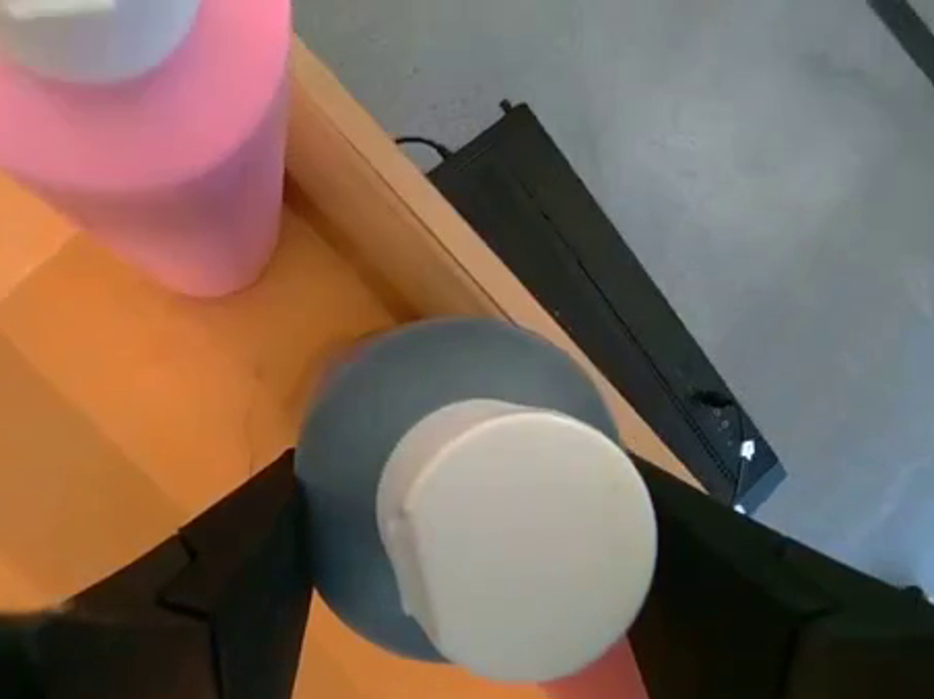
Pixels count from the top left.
**Question:** Which side border of the image, left or right, has less space between it and the bottle at column 118, row 95?
**Answer:** left

**Question:** For someone standing opposite the camera and facing it, is the white cap at column 516, row 518 to their right or left of the bottle at column 118, row 95?
**Answer:** left

